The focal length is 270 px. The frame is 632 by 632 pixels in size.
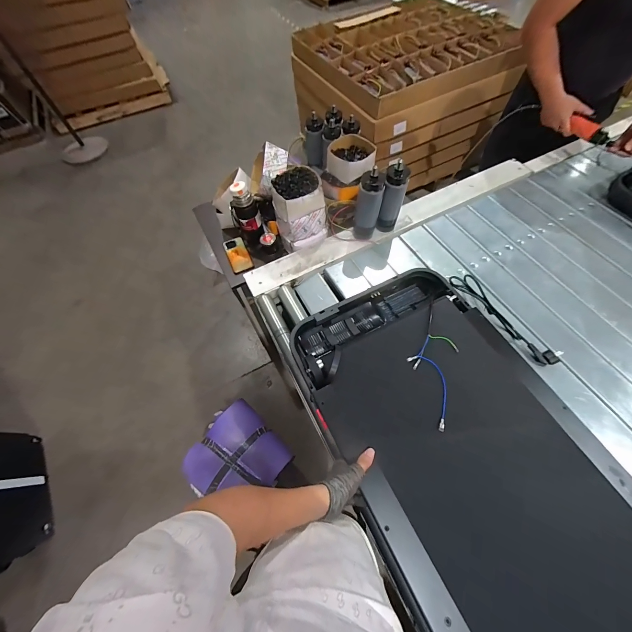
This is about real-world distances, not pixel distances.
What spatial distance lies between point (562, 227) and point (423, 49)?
1.35m

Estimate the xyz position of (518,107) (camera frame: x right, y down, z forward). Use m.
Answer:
(0.862, -0.886, 1.151)

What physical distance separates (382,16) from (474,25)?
586 millimetres

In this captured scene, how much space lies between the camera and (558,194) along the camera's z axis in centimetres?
100.9

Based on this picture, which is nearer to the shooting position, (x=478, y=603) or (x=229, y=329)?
(x=478, y=603)

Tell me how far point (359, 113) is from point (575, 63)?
87.0 centimetres

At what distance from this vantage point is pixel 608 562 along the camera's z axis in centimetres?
54.0

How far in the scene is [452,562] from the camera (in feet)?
2.52

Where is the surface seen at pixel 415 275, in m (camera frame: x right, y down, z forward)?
(0.291, -0.120, 0.792)

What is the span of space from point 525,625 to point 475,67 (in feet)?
7.18

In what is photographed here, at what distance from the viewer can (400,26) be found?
5.430ft

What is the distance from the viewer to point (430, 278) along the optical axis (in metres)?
0.78

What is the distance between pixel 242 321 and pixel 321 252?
791 mm

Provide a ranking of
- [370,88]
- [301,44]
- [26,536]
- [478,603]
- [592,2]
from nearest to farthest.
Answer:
[478,603] < [592,2] < [26,536] < [370,88] < [301,44]

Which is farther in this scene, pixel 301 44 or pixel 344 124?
pixel 301 44

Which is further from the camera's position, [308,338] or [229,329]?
[229,329]

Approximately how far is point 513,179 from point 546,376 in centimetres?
76.1

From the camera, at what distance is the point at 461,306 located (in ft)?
2.35

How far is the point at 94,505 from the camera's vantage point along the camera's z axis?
1175mm

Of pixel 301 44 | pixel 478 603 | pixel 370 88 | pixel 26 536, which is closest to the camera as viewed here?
pixel 478 603

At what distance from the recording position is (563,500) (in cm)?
62.2

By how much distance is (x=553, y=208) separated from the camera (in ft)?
3.14

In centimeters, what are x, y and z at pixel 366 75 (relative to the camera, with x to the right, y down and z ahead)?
(26.0, -124.8, 140.4)
